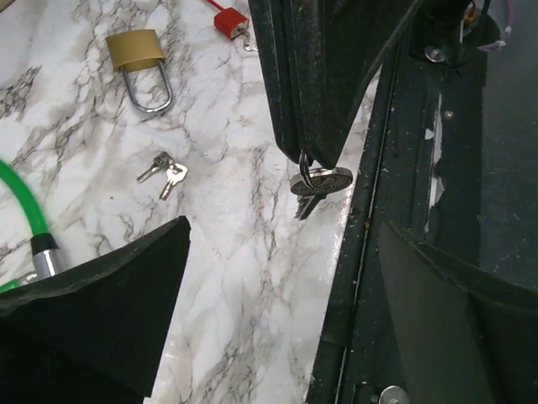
If this photo were flipped upside down, would the small metal key at [164, 161] appear above the brass padlock?
Options: yes | no
yes
Compared with the left side of the image, does the right side show less or more of the small metal key at [164, 161]?
Options: more | less
less
